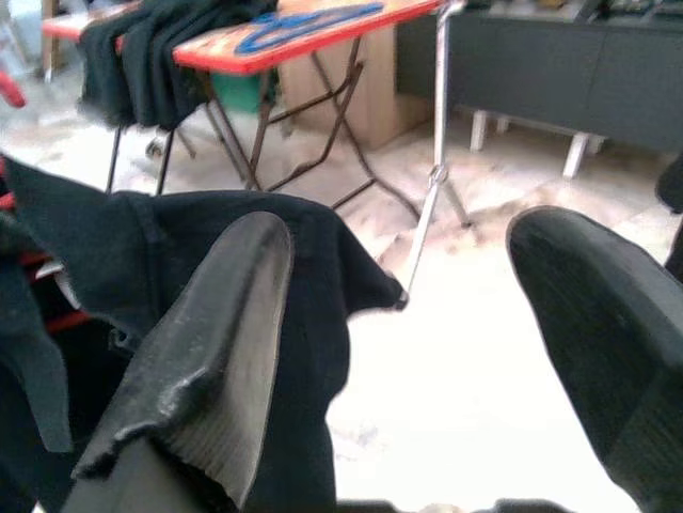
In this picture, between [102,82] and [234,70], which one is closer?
[234,70]

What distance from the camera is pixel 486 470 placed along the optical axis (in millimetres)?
755

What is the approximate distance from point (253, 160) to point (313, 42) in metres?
0.449

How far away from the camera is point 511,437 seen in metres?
0.793

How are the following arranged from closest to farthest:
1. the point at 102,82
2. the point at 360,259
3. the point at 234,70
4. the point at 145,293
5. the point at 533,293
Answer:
1. the point at 533,293
2. the point at 145,293
3. the point at 360,259
4. the point at 234,70
5. the point at 102,82

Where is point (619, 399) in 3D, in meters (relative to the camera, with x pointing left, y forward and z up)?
(-0.042, 0.066, -0.023)

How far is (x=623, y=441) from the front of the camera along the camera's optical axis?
0.216ft

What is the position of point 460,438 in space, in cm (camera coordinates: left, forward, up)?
(-21.5, 80.5, -35.2)

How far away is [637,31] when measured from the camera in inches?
42.19

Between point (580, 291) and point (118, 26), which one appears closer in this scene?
point (580, 291)

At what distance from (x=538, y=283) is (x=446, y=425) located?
2.699 ft

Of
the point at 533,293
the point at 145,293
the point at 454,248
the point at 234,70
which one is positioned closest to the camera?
the point at 533,293

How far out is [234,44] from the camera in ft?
2.389

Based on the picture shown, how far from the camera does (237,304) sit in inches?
2.49

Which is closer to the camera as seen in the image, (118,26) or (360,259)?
(360,259)

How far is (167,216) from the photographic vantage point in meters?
0.225

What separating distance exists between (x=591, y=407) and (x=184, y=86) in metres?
0.874

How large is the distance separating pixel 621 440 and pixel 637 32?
134.8cm

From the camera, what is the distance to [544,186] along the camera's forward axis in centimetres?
141.0

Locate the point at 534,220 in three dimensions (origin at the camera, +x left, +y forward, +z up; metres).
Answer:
(-0.040, 0.091, 0.007)

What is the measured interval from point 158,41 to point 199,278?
863mm

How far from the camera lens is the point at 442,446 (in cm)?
79.9

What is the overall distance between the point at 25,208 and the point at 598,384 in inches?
9.32
